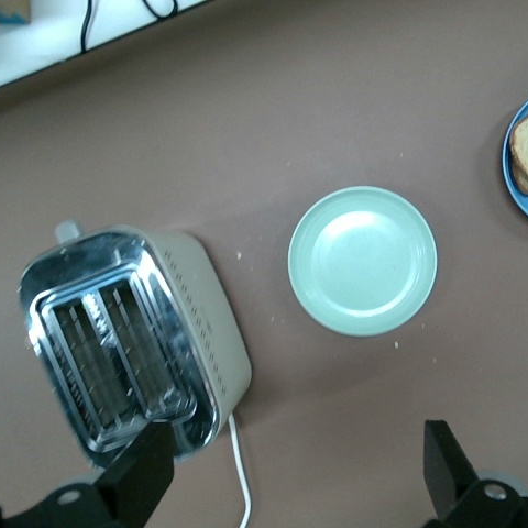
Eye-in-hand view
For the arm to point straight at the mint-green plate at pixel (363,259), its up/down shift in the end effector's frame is 38 mm up.
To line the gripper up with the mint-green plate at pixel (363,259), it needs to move 60 mm to the right.
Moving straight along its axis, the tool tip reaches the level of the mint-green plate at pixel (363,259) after 430 mm.
